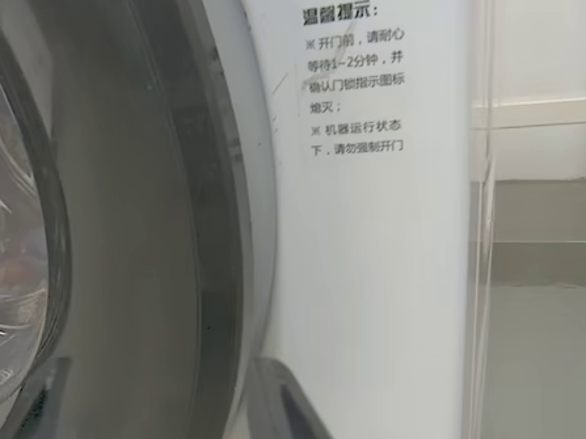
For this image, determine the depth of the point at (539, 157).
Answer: Around 107.3 cm.
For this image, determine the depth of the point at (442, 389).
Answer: Around 24.7 cm.
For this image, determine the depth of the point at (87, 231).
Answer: Around 21.3 cm.
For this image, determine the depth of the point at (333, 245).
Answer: Around 23.4 cm.
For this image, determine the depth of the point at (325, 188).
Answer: Around 22.6 cm.
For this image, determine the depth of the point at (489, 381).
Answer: Around 81.4 cm.
